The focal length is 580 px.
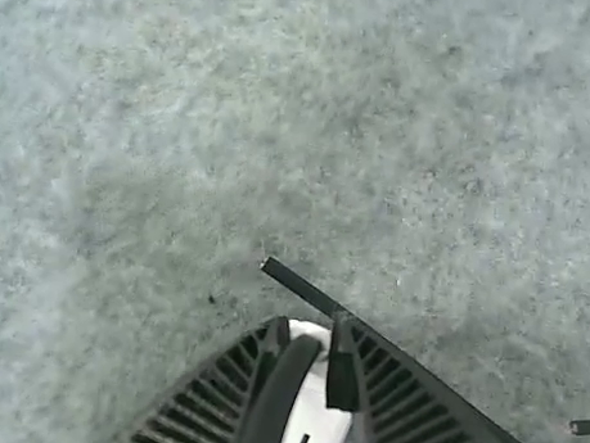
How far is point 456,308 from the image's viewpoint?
7.20 inches

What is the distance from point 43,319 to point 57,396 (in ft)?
0.089

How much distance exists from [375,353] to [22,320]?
15.0 centimetres

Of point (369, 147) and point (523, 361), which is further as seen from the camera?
point (369, 147)

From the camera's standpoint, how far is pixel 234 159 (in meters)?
0.213

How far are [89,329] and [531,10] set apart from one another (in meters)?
0.193

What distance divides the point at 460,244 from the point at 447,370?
41mm

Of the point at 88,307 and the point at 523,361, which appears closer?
the point at 523,361

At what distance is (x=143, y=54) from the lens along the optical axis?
0.764ft

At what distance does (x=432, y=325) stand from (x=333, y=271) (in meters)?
0.037

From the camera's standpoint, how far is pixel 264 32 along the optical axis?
225mm

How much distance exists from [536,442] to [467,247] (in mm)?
63

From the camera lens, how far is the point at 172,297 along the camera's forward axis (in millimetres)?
204

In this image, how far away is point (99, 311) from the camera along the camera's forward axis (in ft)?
0.682

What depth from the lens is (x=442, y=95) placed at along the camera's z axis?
20.4 cm

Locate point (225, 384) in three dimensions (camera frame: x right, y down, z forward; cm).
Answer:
(-1.2, 2.8, 10.1)

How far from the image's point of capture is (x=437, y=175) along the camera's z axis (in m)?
0.196

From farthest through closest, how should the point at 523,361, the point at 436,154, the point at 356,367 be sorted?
the point at 436,154 > the point at 523,361 > the point at 356,367

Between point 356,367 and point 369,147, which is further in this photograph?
point 369,147

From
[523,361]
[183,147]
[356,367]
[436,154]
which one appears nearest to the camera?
[356,367]

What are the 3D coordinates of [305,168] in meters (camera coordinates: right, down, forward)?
(0.004, -0.019, 0.207)

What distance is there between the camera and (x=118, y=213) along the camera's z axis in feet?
0.711

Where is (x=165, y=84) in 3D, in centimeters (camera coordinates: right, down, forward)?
(-4.9, -5.2, 22.7)
